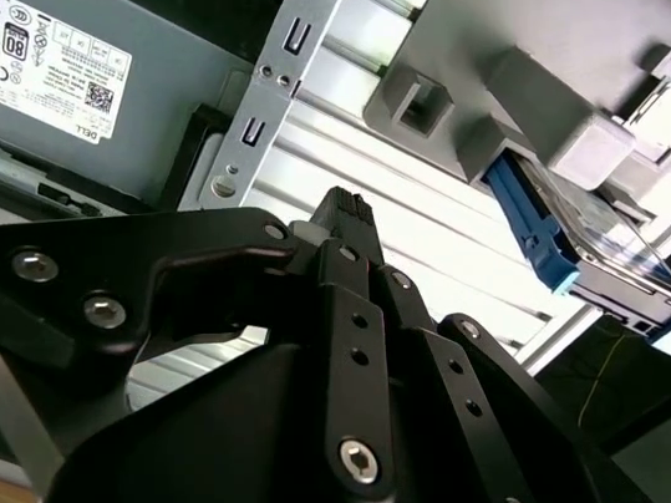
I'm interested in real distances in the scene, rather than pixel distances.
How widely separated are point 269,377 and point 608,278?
0.210 meters

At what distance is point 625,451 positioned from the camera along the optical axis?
1.782m

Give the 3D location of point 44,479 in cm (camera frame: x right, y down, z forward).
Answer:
(-3.8, 3.0, 6.2)

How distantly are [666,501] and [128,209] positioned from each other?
6.524ft

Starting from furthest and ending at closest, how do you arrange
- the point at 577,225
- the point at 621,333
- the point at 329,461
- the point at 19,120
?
the point at 621,333 > the point at 577,225 > the point at 19,120 > the point at 329,461

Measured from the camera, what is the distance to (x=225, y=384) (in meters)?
0.075

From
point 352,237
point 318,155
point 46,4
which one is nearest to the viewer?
point 352,237

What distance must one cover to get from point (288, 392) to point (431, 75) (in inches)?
11.74

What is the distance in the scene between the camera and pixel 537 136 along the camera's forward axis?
0.783ft

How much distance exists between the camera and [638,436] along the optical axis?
1.748 m

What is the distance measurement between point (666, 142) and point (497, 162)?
120 mm

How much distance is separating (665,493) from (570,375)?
497 millimetres

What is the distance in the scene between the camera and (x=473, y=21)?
31.3 centimetres

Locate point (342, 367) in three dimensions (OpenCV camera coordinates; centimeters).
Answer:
(0.1, 1.9, 8.0)

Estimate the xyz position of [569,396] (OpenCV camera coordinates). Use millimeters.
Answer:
(771, 479, 1649)

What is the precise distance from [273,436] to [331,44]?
304 mm

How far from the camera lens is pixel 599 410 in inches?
66.77

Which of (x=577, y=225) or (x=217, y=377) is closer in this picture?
(x=217, y=377)

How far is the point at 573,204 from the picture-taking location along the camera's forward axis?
294mm

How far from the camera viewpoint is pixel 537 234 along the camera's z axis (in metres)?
0.258

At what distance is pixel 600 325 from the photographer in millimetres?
1496

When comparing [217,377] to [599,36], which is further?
[599,36]

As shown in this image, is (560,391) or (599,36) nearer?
(599,36)
